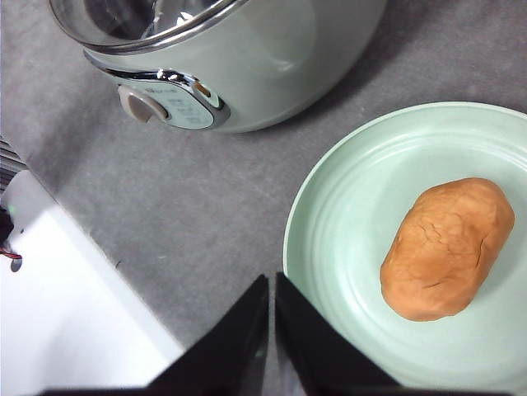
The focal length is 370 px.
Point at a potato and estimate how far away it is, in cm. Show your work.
Position in the image: (450, 237)
Opposite edges: (407, 319), (481, 178)
Span in pixels = √((481 - 407)² + (319 - 178)²) = 159 px
Physical span ≈ 9.0 cm
Distance from the camera = focal length × physical span / span in pixels = 370 × 9.0 / 159 = 20.9 cm
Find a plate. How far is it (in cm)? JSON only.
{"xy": [356, 197], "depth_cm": 28.0}
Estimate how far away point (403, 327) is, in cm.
24.5
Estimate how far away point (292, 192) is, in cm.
30.8
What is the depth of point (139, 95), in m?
0.263
